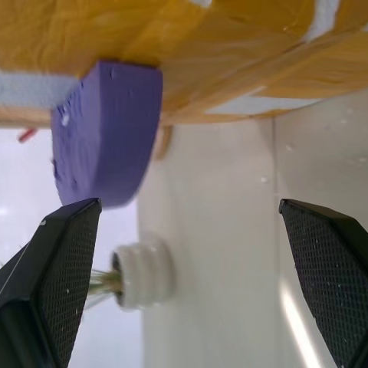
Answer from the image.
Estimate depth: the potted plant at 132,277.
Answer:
42.9 cm
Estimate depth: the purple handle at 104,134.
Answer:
8.7 cm
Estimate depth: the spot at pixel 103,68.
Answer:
8.0 cm
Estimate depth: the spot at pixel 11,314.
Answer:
5.6 cm
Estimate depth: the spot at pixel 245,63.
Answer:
9.1 cm
